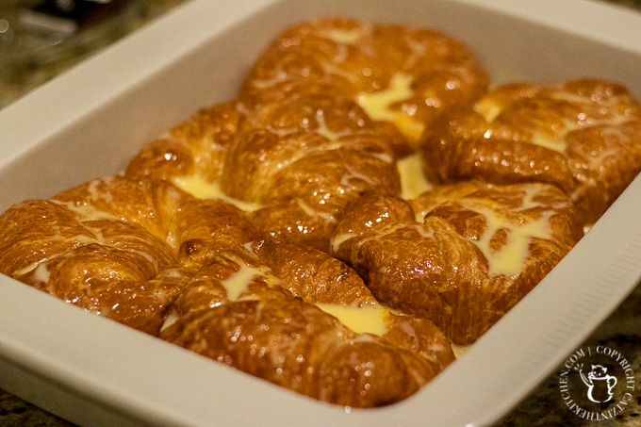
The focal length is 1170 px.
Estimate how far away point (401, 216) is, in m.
0.597
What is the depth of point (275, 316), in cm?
51.3
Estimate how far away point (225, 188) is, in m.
0.654
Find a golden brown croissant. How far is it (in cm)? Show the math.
Position in the image: (304, 328)
Edge pixels: (183, 291), (446, 365)
Span in pixels = sqrt((446 - 183)^2 + (365 - 291)^2) = 273 px
Real span: about 12.0 cm
Depth = focal length * real span / span in pixels = 1170 * 12.0 / 273 = 51.4 cm
